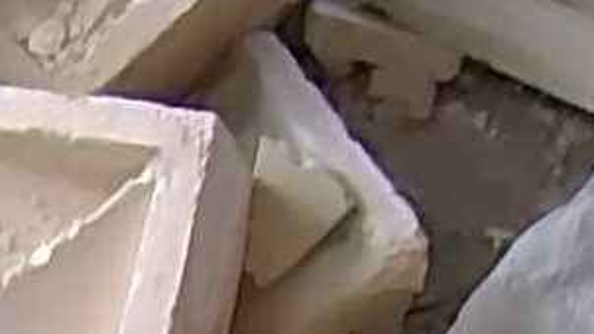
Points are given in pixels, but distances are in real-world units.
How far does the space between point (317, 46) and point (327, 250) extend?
0.196m

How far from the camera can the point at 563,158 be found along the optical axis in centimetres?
90.4

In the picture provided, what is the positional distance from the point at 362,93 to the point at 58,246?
30.3 cm

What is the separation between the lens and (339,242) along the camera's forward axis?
2.363ft

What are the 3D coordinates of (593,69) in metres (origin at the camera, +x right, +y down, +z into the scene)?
(0.176, -0.058, 0.895)

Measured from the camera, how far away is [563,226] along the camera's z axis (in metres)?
0.808

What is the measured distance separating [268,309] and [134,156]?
11.5 cm

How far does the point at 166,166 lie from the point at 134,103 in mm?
33

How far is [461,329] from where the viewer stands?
72.3 centimetres

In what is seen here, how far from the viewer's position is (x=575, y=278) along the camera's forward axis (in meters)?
0.786

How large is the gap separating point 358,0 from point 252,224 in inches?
10.47

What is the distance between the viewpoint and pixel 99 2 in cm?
76.5

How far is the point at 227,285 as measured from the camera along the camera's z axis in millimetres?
683

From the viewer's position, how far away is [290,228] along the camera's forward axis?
722 millimetres

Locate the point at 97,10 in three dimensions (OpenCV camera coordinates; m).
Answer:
(-0.103, -0.081, 0.761)

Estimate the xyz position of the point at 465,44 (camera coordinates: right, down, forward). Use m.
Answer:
(0.100, -0.073, 0.893)

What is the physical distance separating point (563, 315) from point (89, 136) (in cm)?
27.0

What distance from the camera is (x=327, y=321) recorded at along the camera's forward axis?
28.73 inches
